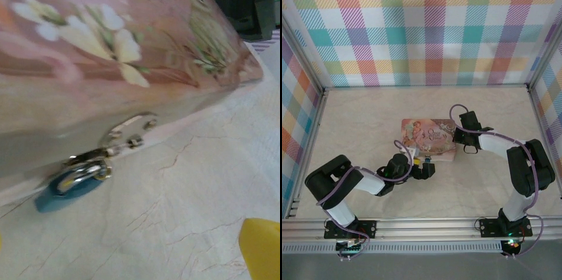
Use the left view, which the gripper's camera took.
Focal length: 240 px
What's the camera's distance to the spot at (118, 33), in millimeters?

76 mm

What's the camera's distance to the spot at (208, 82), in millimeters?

99 mm

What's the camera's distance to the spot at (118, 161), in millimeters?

160 mm

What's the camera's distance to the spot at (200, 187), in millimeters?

203 mm

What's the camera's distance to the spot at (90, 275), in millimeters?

116 mm

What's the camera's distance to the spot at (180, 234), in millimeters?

165 mm

